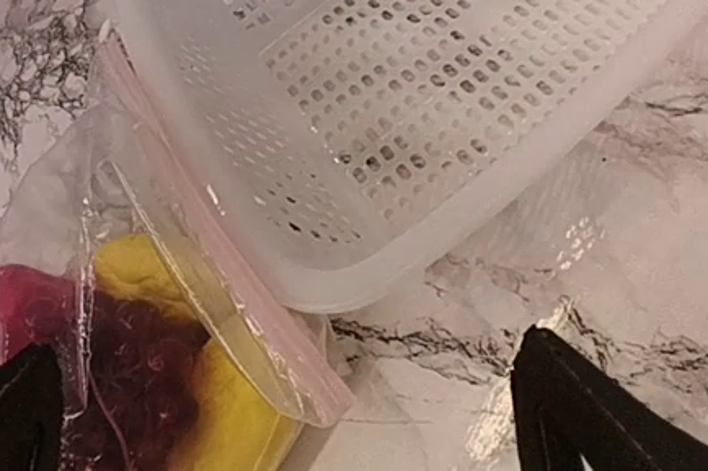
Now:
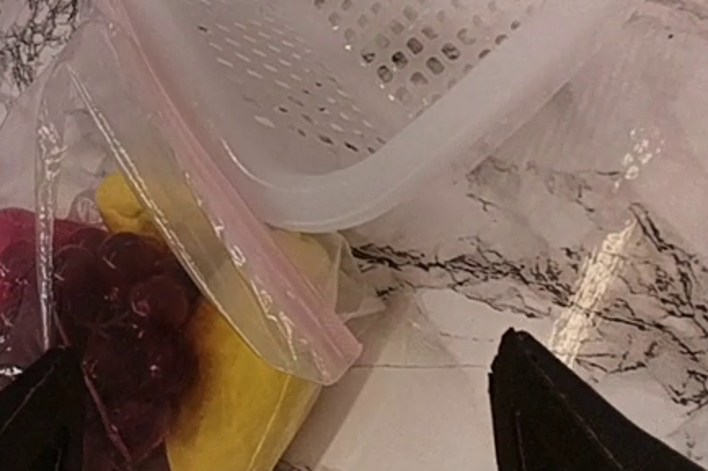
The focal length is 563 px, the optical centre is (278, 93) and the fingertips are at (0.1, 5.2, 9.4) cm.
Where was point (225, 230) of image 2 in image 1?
[247, 308]
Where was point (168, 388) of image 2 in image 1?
[173, 432]
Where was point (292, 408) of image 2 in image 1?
[275, 452]
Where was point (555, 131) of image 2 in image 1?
[501, 233]
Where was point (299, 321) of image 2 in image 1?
[305, 378]
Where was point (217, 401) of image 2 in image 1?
[212, 444]
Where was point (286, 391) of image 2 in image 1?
[272, 437]
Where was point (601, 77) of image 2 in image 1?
[542, 191]
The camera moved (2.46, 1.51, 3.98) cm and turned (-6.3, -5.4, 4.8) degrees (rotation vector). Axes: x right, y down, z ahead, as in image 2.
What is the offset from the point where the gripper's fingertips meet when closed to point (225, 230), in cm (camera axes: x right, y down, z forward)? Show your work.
Match in image 1: (247, 308)
Lens distortion: small
Without the rotation = (247, 308) rotated by (6.3, 5.4, -4.8) degrees = (315, 239)
Disparity in x = 315 − 225 = 90 px
Pixels from centre = 315 − 278 = 37 px
Depth = (focal length × move right − pixels from centre × move ahead) / disparity = (563 × 2.46 − 37 × 3.98) / 90 = (1384.98 − 147.26) / 90 = 1237.72 / 90 = 13.8 cm
Right of the camera = (x − centre x) × depth / focal length = (225 − 278) × 13.8 / 563 = -1.3 cm
Down from the camera = (y − centre y) × depth / focal length = (230 − 93) × 13.8 / 563 = 3.4 cm
Offset = (right, down, depth) − fingertips = (-1.3, 3.4, 13.8) − (0.1, 5.2, 9.4) = (-1.4, -1.8, 4.4) cm
Between the fingers? no
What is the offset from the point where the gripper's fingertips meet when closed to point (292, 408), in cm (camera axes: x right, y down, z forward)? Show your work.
Match in image 1: (275, 452)
Lens distortion: large, but it mostly cancels out here
Without the rotation = (275, 452) rotated by (6.3, 5.4, -4.8) degrees = (353, 369)
Disparity in x = 353 − 292 = 61 px
Pixels from centre = 353 − 278 = 75 px
Depth = (focal length × move right − pixels from centre × move ahead) / disparity = (563 × 2.46 − 75 × 3.98) / 61 = (1384.98 − 298.5) / 61 = 1086.48 / 61 = 17.8 cm
Right of the camera ≈ 0.5 cm
Down from the camera ≈ 11.2 cm
Offset = (right, down, depth) − fingertips = (0.5, 11.2, 17.8) − (0.1, 5.2, 9.4) = (0.4, 6.0, 8.4) cm
Between the fingers? no
